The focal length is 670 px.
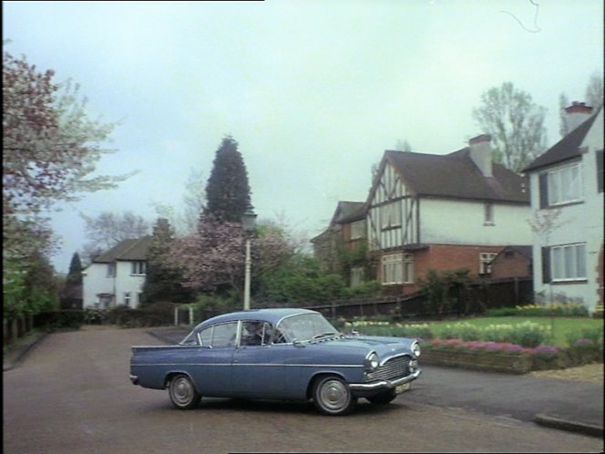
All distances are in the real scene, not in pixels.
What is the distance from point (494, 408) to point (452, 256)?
1.02m

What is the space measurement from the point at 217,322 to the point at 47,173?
2.25m

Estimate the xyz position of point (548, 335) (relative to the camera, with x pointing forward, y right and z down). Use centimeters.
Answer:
(317, 115, 51)

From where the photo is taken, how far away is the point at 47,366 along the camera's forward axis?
13703mm

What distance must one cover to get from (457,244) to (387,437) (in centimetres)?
142

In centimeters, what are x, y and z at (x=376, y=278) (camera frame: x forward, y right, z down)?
(507, 56, 39)

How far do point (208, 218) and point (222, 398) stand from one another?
3052mm

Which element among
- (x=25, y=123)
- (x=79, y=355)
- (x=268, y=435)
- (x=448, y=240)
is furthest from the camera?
(x=79, y=355)

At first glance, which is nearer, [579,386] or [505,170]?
[579,386]

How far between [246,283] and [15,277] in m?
3.32

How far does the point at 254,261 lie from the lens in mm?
5879

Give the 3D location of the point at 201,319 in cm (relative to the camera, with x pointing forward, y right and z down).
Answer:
(730, -109, 100)

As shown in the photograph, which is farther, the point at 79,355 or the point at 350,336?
the point at 79,355

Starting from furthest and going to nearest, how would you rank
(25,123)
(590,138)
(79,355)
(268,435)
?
(79,355) → (25,123) → (268,435) → (590,138)

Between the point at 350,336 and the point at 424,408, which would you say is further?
the point at 350,336

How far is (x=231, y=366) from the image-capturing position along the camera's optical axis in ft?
25.8

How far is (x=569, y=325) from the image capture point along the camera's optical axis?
2846 mm

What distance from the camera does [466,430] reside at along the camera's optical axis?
3918 millimetres

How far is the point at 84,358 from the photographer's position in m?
9.99

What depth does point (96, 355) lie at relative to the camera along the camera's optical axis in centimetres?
924

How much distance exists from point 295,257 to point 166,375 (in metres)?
3.69

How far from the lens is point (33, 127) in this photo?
6402mm

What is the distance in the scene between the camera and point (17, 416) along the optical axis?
9109mm
